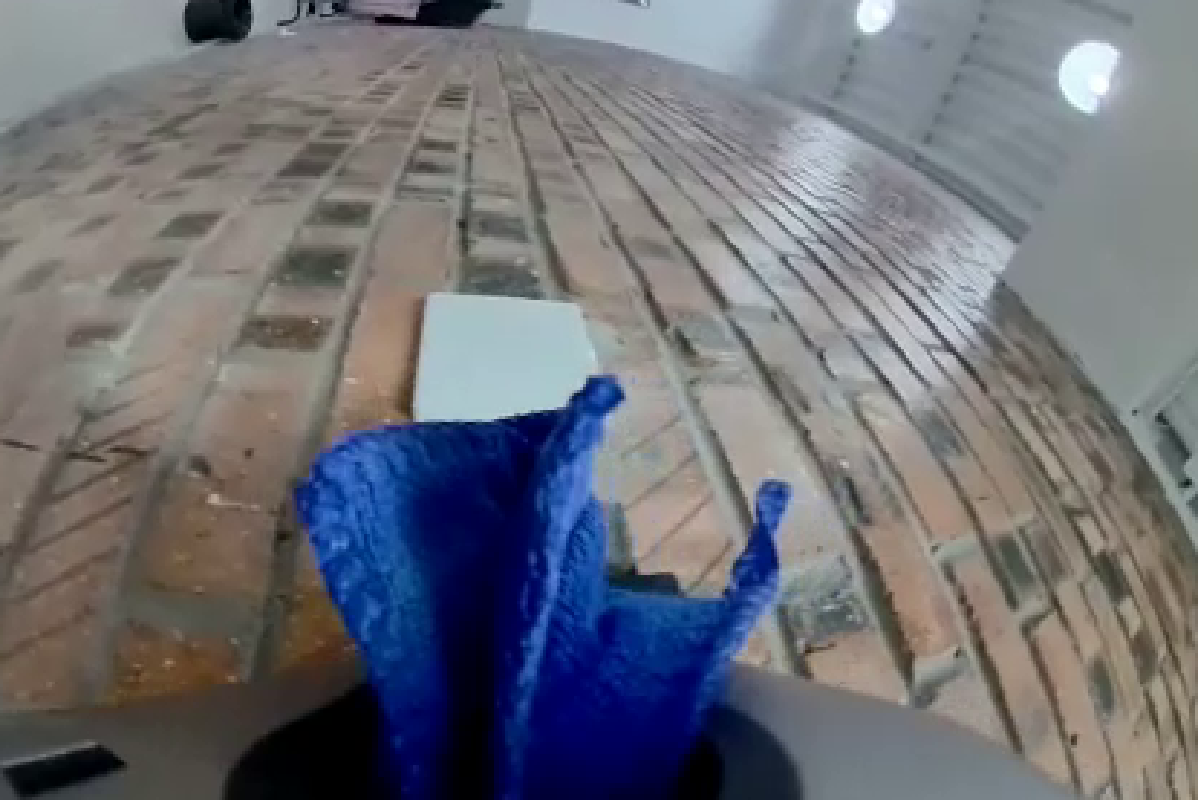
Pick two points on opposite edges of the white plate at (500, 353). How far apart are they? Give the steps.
Real size ≈ 8.9 cm
Edge pixels: (417, 356), (596, 356)
Apparent size = 596 - 417 = 179 px
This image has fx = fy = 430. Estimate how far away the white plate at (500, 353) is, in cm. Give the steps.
Depth = focal length * real size / apparent size = 430 * 8.9 / 179 = 21.4 cm
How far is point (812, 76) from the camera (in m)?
3.373
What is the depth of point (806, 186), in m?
0.625
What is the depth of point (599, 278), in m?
0.291
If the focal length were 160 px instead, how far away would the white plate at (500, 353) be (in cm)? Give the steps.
Depth = focal length * real size / apparent size = 160 * 8.9 / 179 = 8.0 cm
